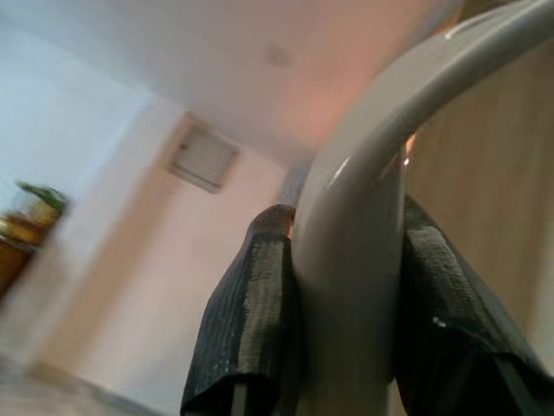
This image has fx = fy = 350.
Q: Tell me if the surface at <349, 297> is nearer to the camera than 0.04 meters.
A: no
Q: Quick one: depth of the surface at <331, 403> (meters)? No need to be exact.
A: 0.07 meters
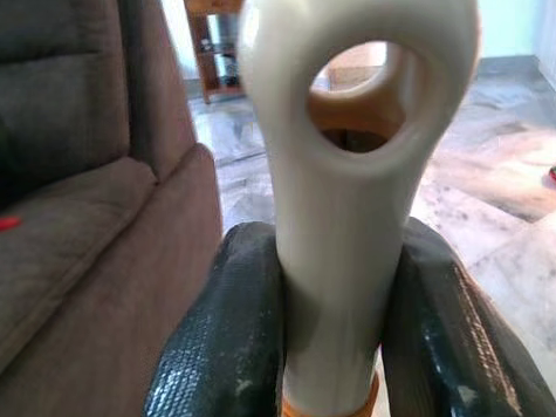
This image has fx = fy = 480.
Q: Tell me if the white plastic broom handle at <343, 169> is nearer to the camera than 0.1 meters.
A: yes
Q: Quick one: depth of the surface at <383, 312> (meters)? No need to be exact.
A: 0.08 meters
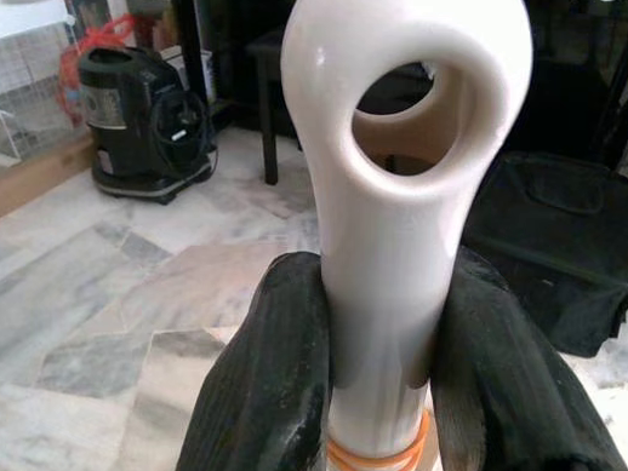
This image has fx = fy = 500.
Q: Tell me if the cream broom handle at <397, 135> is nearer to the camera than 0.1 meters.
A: yes
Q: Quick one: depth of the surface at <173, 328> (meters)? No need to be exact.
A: 1.06 meters
